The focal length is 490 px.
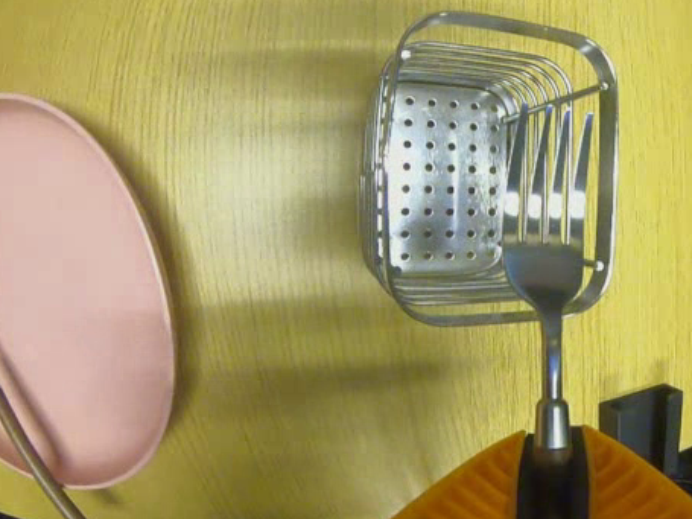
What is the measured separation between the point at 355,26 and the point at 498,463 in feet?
0.75

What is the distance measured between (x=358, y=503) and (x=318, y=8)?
0.981 feet

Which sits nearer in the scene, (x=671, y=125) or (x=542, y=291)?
(x=542, y=291)

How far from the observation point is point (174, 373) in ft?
0.70

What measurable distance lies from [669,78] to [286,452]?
346mm

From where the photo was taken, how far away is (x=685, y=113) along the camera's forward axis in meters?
0.24

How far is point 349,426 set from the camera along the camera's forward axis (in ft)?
0.80

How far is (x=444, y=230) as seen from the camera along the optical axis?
0.23m

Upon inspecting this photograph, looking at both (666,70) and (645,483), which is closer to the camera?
(645,483)

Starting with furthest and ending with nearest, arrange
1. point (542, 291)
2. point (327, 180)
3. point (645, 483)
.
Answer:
1. point (327, 180)
2. point (542, 291)
3. point (645, 483)

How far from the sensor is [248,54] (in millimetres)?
224

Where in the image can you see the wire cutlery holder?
(488,165)

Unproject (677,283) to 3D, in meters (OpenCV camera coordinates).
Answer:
(0.204, 0.021, 0.255)

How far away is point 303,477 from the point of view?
0.802ft

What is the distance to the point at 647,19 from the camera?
237mm

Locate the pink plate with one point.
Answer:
(47, 283)

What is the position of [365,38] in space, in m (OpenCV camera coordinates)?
(0.001, -0.125, 0.227)

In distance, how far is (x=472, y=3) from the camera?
0.752ft

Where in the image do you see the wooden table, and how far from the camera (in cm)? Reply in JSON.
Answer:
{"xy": [276, 57], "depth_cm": 22.5}

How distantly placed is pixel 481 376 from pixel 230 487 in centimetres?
16.4
